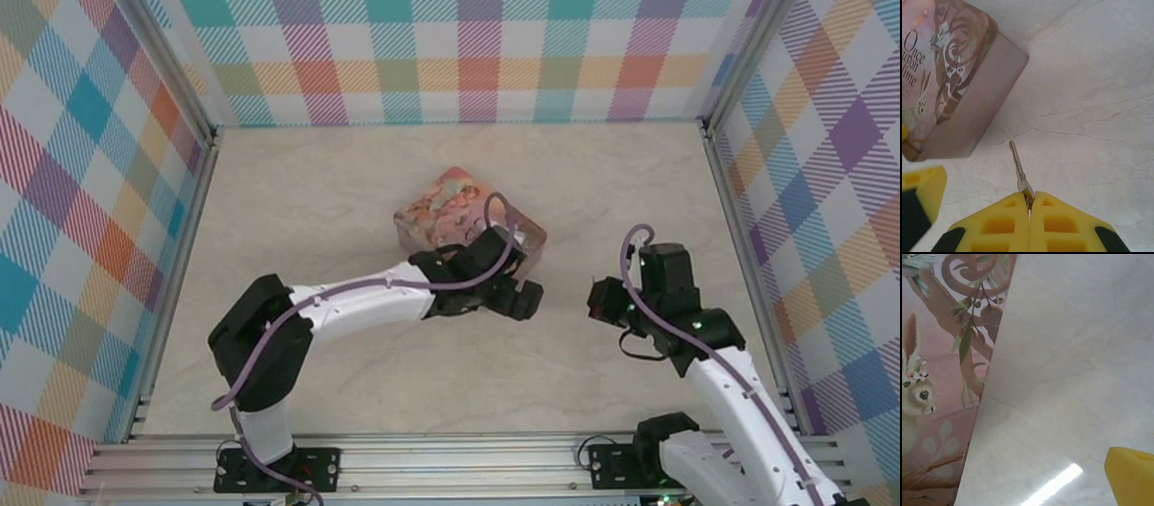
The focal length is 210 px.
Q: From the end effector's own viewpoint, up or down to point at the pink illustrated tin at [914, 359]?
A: up
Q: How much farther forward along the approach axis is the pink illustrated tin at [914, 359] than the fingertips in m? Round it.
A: 0.03 m
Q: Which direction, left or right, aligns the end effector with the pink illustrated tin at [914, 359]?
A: left
